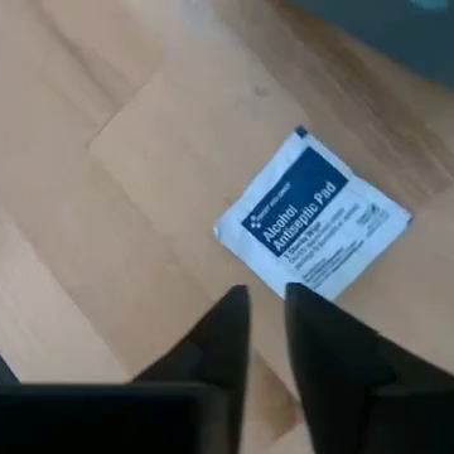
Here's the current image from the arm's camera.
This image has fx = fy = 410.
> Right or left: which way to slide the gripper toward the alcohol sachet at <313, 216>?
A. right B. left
A
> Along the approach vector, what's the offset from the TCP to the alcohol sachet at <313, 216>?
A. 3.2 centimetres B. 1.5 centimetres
A
